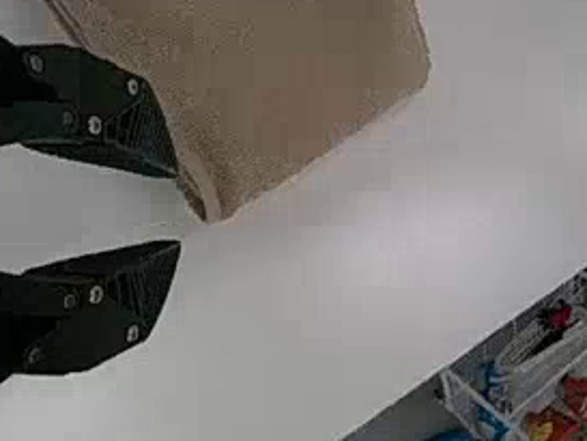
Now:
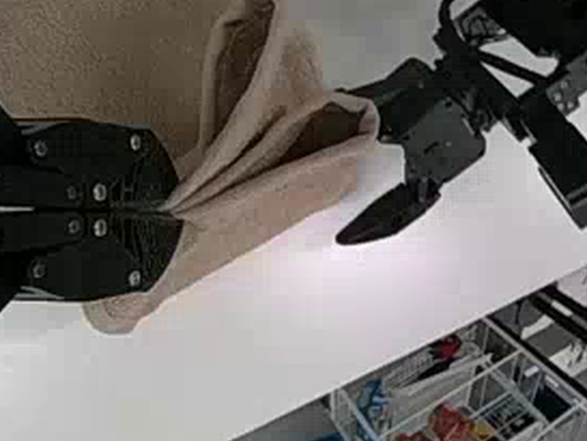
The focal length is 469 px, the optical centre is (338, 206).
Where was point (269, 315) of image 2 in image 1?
[405, 254]
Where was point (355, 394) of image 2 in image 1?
[470, 379]
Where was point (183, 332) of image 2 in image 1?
[321, 283]
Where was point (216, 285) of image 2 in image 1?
[346, 223]
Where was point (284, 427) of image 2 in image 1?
[402, 425]
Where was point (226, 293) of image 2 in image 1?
[358, 232]
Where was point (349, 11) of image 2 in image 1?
out of view
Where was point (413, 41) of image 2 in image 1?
out of view
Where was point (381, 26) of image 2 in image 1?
out of view
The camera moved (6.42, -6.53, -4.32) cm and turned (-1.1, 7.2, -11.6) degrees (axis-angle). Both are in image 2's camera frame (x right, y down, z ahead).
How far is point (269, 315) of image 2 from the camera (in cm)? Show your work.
In image 1: (405, 254)
Lens distortion: small
Without the rotation = (405, 254) rotated by (1.1, -7.2, 11.6) degrees = (336, 251)
Shift in x = 336 - 269 = 67 px
Pixels from centre = 336 - 338 = -2 px
Depth = (focal length * move right - pixels from centre * move ahead) / shift = (469 * 6.42 - (-2) * (-4.32)) / 67 = (3010.98 - 8.64) / 67 = 3002.34 / 67 = 44.8 cm
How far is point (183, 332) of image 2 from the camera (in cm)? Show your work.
In image 1: (321, 283)
Lens distortion: small
Without the rotation = (321, 283) rotated by (1.1, -7.2, 11.6) degrees = (247, 264)
Shift in y = 264 - 332 = -68 px
Pixels from centre = 264 - 206 = 58 px
Depth = (focal length * move down - pixels from centre * move ahead) / shift = (469 * (-6.53) - 58 * (-4.32)) / (-68) = (-3062.57 - (-250.56)) / (-68) = -2812.01 / (-68) = 41.4 cm
